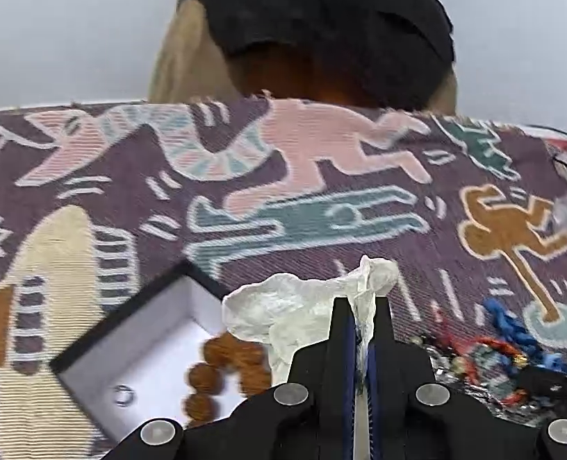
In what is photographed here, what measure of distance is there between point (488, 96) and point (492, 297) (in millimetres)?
1078

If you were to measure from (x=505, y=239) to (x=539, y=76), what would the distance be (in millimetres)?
866

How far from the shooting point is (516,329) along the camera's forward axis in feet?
0.988

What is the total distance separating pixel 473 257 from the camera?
1.227ft

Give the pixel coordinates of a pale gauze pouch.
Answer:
[298, 313]

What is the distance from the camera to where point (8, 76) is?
1413 mm

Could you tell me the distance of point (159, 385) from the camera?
0.809ft

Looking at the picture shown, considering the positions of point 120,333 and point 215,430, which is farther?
point 120,333

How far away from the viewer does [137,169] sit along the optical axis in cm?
38.8

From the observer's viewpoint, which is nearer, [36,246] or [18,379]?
[18,379]

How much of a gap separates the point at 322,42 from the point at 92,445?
2.099 feet

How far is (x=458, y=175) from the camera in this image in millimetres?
470

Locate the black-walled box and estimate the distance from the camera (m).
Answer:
(131, 320), 0.230 m

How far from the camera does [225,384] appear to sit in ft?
0.782

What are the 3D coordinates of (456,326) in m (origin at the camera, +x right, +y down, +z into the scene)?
(0.134, 0.079, 0.313)

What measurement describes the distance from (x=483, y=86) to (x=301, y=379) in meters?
1.361

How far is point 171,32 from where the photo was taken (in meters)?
0.642

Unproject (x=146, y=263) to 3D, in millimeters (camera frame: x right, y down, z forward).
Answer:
(-104, 26, 313)

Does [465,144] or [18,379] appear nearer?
[18,379]
